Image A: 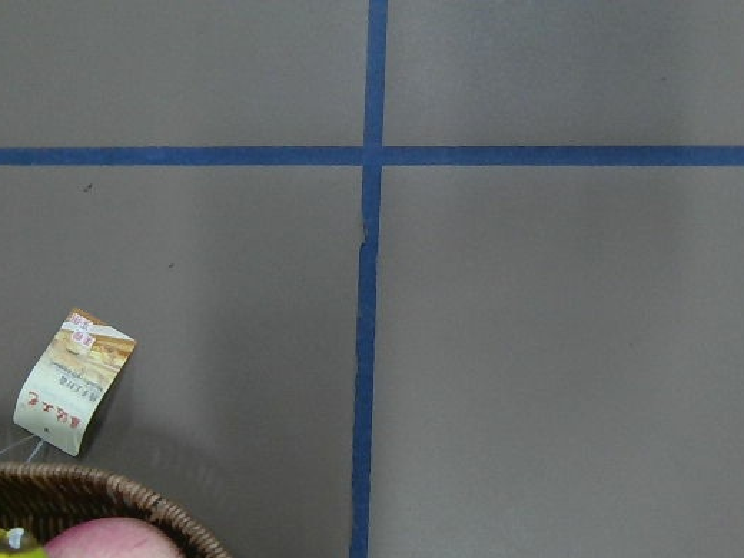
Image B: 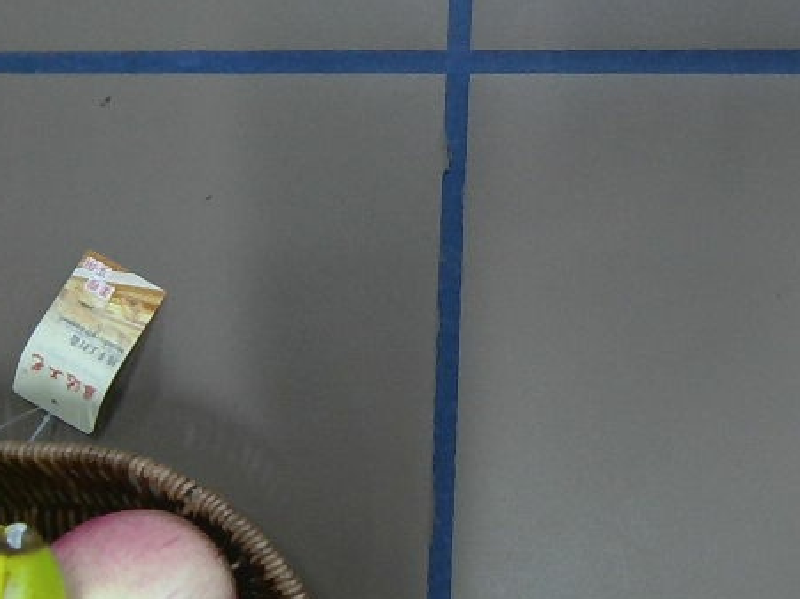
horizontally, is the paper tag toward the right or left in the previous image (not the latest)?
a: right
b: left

b

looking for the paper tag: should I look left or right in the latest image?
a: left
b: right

a

